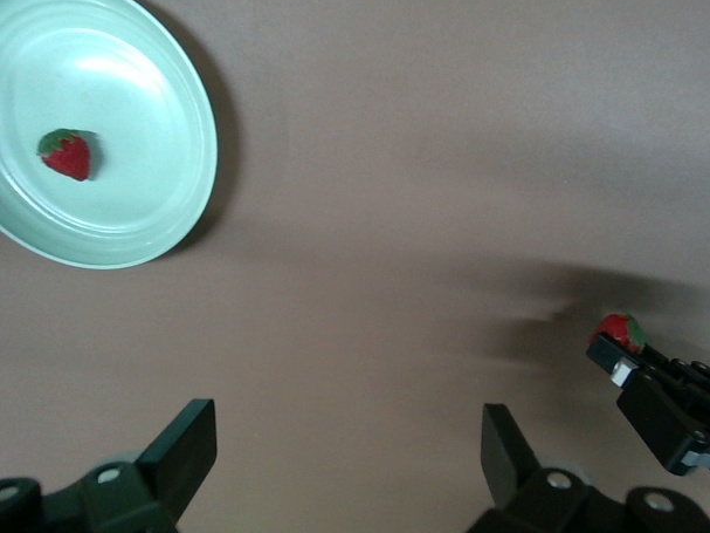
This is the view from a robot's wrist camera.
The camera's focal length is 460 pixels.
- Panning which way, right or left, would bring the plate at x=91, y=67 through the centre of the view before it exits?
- left
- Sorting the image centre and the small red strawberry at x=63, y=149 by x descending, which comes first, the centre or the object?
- the centre
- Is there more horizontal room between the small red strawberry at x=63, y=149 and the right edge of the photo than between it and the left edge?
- yes
